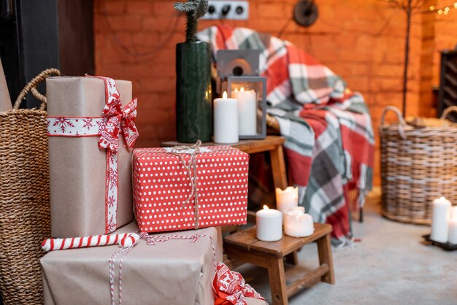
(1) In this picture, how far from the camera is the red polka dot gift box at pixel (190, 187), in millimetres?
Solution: 1777 mm
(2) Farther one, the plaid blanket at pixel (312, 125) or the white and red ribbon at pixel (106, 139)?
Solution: the plaid blanket
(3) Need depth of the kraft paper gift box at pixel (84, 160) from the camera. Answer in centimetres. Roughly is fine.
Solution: 165 cm
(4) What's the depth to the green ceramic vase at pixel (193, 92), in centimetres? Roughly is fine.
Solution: 210 cm
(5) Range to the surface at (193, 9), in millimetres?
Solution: 1998 mm
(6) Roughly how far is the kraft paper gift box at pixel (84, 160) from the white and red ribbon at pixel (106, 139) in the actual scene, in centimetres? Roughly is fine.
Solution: 8 cm
